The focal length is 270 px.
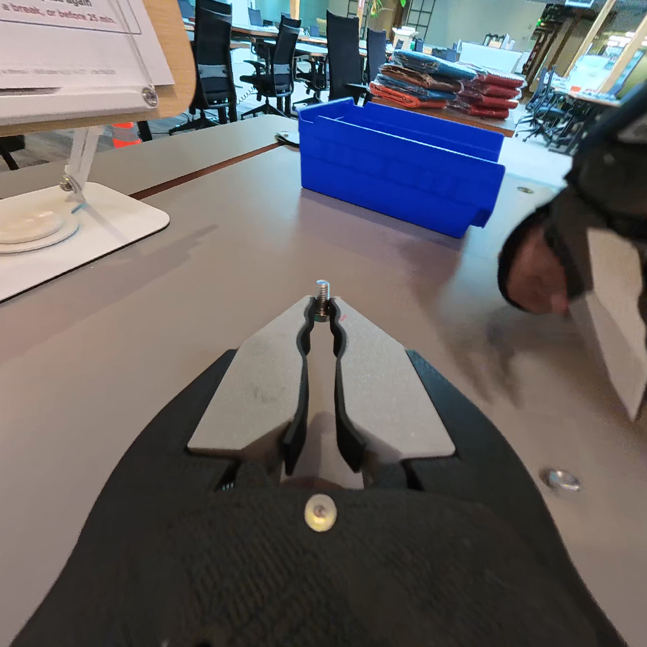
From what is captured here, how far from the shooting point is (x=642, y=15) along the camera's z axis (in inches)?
181.93

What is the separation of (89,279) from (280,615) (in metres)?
0.304

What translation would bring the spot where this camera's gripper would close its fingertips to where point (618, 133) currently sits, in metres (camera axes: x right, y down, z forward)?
(0.177, -0.100, 0.010)

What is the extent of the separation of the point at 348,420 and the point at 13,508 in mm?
185

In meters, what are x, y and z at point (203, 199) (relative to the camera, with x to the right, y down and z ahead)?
(-0.166, -0.171, 0.377)

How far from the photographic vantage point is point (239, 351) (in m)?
0.094

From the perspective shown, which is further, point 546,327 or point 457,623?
point 546,327

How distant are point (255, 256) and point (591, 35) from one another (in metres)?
8.178

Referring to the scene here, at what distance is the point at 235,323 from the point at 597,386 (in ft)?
1.053

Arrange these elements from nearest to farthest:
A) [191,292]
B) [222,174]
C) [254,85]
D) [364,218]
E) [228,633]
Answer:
[228,633] → [191,292] → [364,218] → [222,174] → [254,85]

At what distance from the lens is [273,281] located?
0.915ft

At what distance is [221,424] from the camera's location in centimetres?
7.0

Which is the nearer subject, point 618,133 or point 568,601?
point 568,601

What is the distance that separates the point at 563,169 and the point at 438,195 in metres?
5.100

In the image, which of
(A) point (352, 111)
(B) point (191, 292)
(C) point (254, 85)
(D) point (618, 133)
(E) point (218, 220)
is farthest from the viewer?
(C) point (254, 85)

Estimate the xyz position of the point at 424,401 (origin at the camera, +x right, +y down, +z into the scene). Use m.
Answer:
(0.029, 0.022, 0.076)

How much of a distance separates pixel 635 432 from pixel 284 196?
46.4cm

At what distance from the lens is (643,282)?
0.475ft

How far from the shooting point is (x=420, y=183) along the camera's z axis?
1.195 ft

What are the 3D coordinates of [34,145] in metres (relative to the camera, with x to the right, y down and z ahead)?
(-2.396, -1.481, 2.253)

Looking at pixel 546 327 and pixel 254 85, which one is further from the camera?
pixel 254 85

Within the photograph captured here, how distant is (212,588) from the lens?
0.135 feet

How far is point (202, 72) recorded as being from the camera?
2255 mm

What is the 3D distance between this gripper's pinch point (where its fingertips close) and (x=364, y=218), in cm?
29.6

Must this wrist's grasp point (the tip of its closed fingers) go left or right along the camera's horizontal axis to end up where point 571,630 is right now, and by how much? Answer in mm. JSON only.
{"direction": "right", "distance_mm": 36}

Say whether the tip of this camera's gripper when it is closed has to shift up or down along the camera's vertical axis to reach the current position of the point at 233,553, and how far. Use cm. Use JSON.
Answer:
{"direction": "down", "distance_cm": 5.2}

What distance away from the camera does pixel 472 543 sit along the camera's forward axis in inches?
1.81
